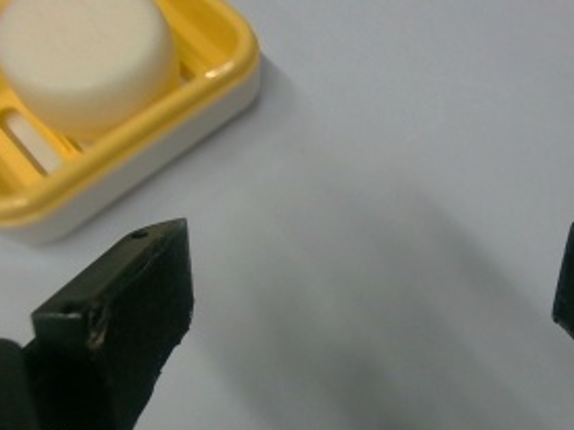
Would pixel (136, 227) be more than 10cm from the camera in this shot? Yes
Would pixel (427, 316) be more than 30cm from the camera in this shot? No
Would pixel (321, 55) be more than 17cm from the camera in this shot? Yes
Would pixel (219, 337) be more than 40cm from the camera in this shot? No
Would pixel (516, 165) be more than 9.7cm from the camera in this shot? Yes
